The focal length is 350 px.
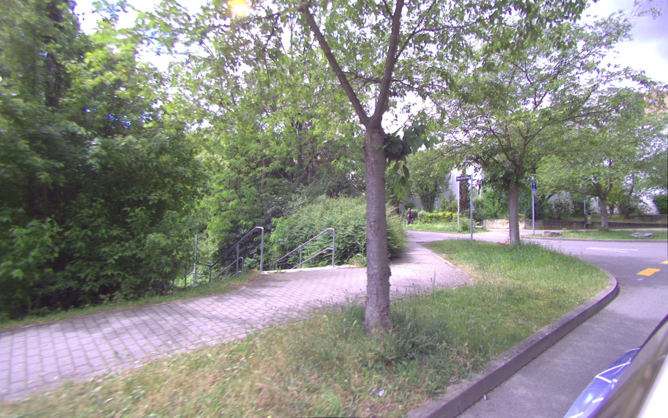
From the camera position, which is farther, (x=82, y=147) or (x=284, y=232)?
(x=284, y=232)

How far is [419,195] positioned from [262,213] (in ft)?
68.8

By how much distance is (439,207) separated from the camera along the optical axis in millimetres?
32862

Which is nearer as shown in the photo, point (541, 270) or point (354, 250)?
point (541, 270)

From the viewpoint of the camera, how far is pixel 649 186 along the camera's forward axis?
2679 centimetres

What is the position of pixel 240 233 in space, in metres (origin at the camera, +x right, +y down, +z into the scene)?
(-3.90, 1.21, 15.08)

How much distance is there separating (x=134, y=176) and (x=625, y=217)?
117 feet

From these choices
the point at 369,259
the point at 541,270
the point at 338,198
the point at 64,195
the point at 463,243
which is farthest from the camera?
the point at 338,198

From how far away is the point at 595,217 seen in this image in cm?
2794

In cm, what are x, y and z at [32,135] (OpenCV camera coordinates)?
(-429, -96, 498)

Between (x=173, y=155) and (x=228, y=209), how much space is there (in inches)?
337

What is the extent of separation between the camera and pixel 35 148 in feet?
17.2

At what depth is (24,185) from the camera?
559 cm

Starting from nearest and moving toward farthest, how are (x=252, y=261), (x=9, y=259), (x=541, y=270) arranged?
(x=9, y=259) → (x=541, y=270) → (x=252, y=261)

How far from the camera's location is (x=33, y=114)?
5356 mm

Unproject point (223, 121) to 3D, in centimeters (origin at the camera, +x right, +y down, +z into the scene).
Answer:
(-156, -119, 512)

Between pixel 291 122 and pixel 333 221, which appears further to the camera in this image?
pixel 333 221

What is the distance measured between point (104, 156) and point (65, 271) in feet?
6.55

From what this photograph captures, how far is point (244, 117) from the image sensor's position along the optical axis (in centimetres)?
488

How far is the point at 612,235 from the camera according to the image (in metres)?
17.4

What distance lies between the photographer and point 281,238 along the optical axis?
40.7ft

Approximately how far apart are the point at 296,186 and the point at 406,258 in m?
7.05

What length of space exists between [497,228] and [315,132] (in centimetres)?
2290
